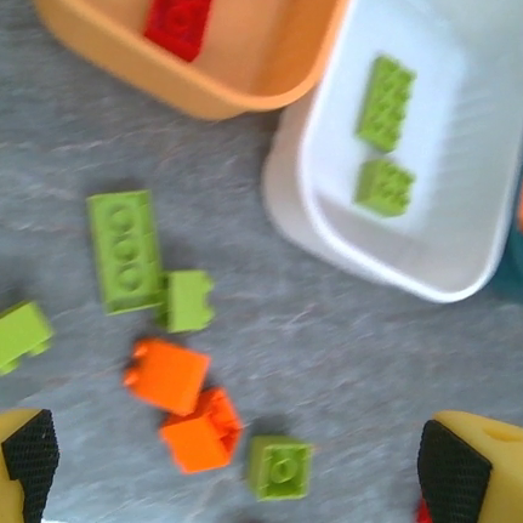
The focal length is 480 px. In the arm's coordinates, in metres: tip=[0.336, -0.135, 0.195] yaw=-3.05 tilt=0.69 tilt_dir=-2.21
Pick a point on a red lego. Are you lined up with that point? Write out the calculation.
Red lego: at (180, 10)
Spot straight below the gripper: (79, 337)
Offset right in the picture ≈ 0.050 m
Offset up in the picture ≈ 0.179 m
Picture right, in the arm's axes = (cos(yaw), sin(yaw)) = (cos(-3.05), sin(-3.05)) = (-0.996, -0.091)
Picture up, in the arm's axes = (-sin(yaw), cos(yaw)) = (0.091, -0.996)
Move = offset right * picture right + offset up * picture up = 0.050 * (-0.996, -0.091) + 0.179 * (0.091, -0.996) = (-0.034, -0.183) m
Target = tip + move = (0.336, -0.135) + (-0.034, -0.183) = (0.302, -0.318) m
Length of the move = sqrt((-0.034)^2 + (-0.183)^2) = 0.186 m
Lined up (within 0.02 m)? 0.186 >= 0.02, so no
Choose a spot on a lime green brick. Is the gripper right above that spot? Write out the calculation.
Lime green brick: at (21, 331)
Spot straight below the gripper: (79, 337)
Offset right in the picture ≈ -0.031 m
Offset up in the picture ≈ 0.007 m
Picture right, in the arm's axes = (cos(yaw), sin(yaw)) = (cos(-3.05), sin(-3.05)) = (-0.996, -0.091)
Picture up, in the arm's axes = (-sin(yaw), cos(yaw)) = (0.091, -0.996)
Move = offset right * picture right + offset up * picture up = -0.031 * (-0.996, -0.091) + 0.007 * (0.091, -0.996) = (0.032, -0.004) m
Target = tip + move = (0.336, -0.135) + (0.032, -0.004) = (0.368, -0.139) m
Length of the move = sqrt(0.032^2 + (-0.004)^2) = 0.032 m
Lined up (within 0.02 m)? 0.032 >= 0.02, so no
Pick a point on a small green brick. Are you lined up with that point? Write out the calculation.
Small green brick: at (390, 89)
Spot straight below the gripper: (79, 337)
Offset right in the picture ≈ 0.211 m
Offset up in the picture ≈ 0.162 m
Picture right, in the arm's axes = (cos(yaw), sin(yaw)) = (cos(-3.05), sin(-3.05)) = (-0.996, -0.091)
Picture up, in the arm's axes = (-sin(yaw), cos(yaw)) = (0.091, -0.996)
Move = offset right * picture right + offset up * picture up = 0.211 * (-0.996, -0.091) + 0.162 * (0.091, -0.996) = (-0.195, -0.181) m
Target = tip + move = (0.336, -0.135) + (-0.195, -0.181) = (0.141, -0.316) m
Length of the move = sqrt((-0.195)^2 + (-0.181)^2) = 0.266 m
Lined up (within 0.02 m)? 0.266 >= 0.02, so no
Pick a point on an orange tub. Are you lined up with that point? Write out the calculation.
Orange tub: at (271, 30)
Spot straight below the gripper: (79, 337)
Offset right in the picture ≈ 0.119 m
Offset up in the picture ≈ 0.190 m
Picture right, in the arm's axes = (cos(yaw), sin(yaw)) = (cos(-3.05), sin(-3.05)) = (-0.996, -0.091)
Picture up, in the arm's axes = (-sin(yaw), cos(yaw)) = (0.091, -0.996)
Move = offset right * picture right + offset up * picture up = 0.119 * (-0.996, -0.091) + 0.190 * (0.091, -0.996) = (-0.101, -0.200) m
Target = tip + move = (0.336, -0.135) + (-0.101, -0.200) = (0.235, -0.335) m
Length of the move = sqrt((-0.101)^2 + (-0.200)^2) = 0.224 m
Lined up (within 0.02 m)? 0.224 >= 0.02, so no
